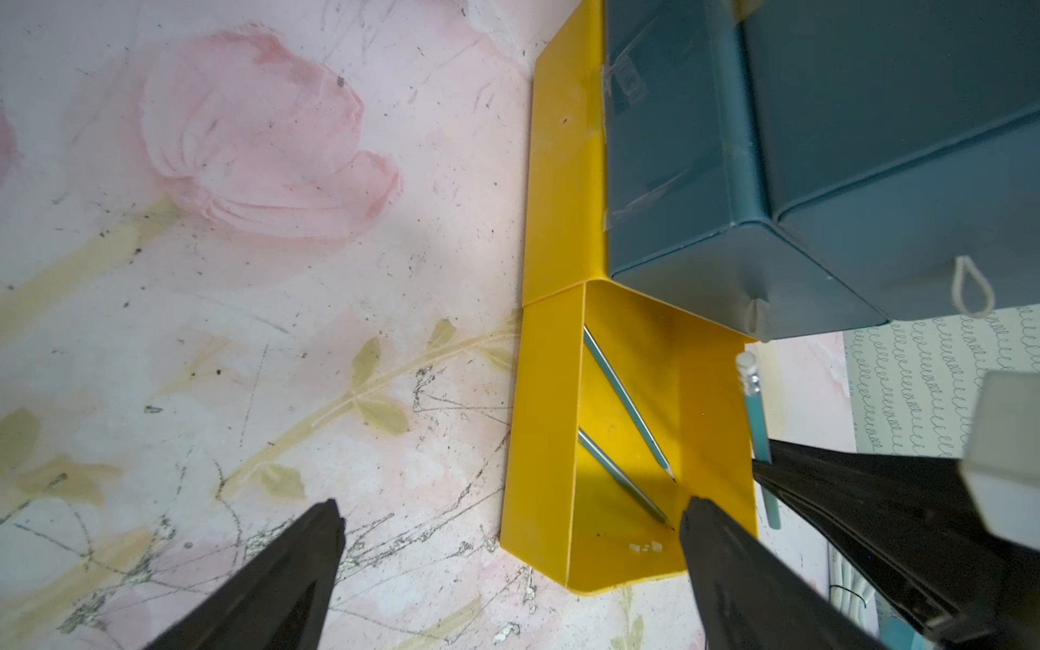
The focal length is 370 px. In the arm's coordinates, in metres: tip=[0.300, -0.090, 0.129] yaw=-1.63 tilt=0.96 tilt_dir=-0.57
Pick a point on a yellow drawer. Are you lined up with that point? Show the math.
Yellow drawer: pixel (548, 421)
Where the gripper would land if lowered straight down: (384, 487)
Gap right in the picture ≈ 0.072 m
Gap up in the picture ≈ 0.030 m
Picture right, in the arm's axes = (cos(yaw), sin(yaw)) = (cos(-1.63), sin(-1.63)) = (-0.059, -0.998)
Picture up, in the arm's axes = (-sin(yaw), cos(yaw)) = (0.998, -0.059)
Move = gap right · picture right + gap up · picture up = 0.072 · (-0.059, -0.998) + 0.030 · (0.998, -0.059) = (0.026, -0.074) m
Target = tip + move = (0.300, -0.090) + (0.026, -0.074) = (0.326, -0.164) m
Length of the move = √(0.026² + (-0.074)²) = 0.078 m
Lined up (within 0.02 m)? 0.078 ≥ 0.02, so no
